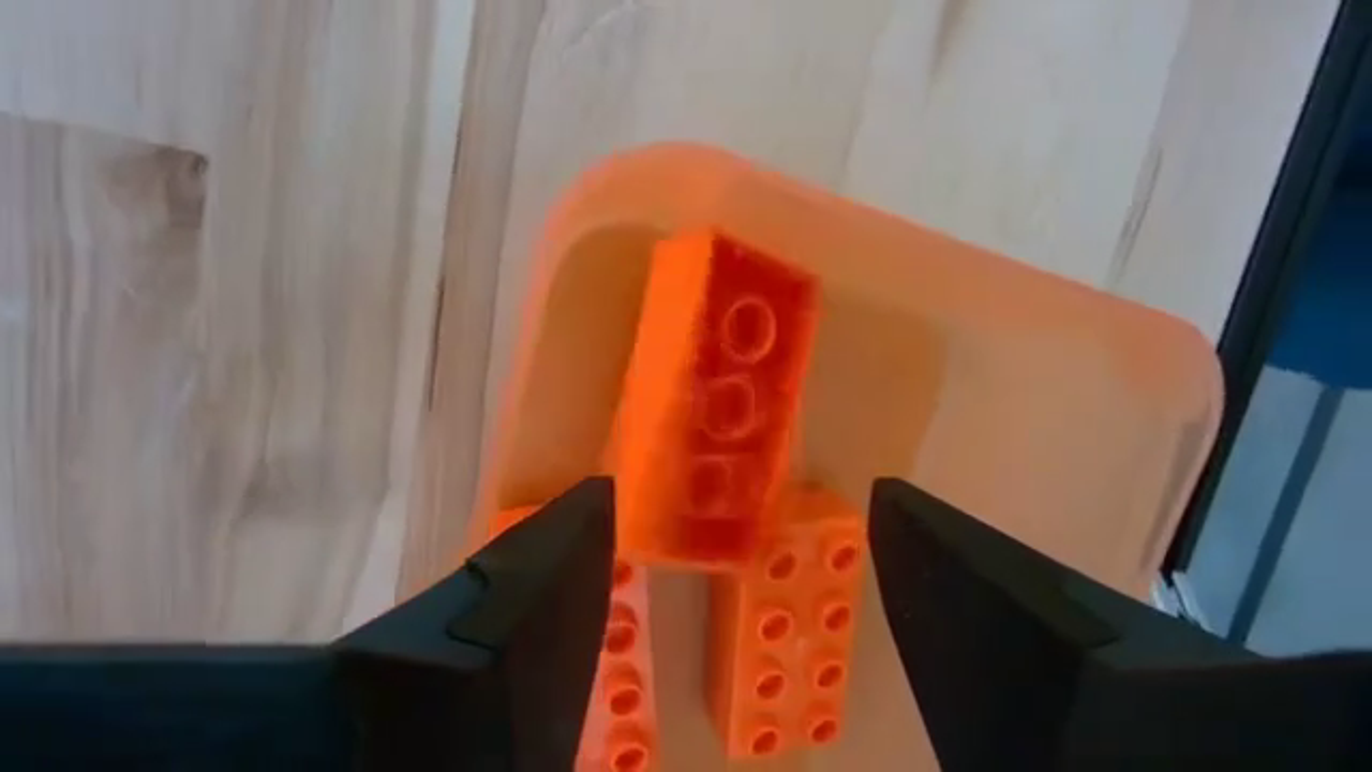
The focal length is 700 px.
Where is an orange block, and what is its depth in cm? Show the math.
Location: (725, 322)
Endpoints: (677, 562), (742, 245)
Span in pixels = sqrt((742 - 677)**2 + (562 - 245)**2) = 324 px
Actual span ~ 6.0 cm
Distance from the camera = focal length * actual span / span in pixels = 700 * 6.0 / 324 = 13.0 cm
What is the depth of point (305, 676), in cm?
3.5
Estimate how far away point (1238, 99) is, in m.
0.20
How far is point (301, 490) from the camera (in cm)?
15.6
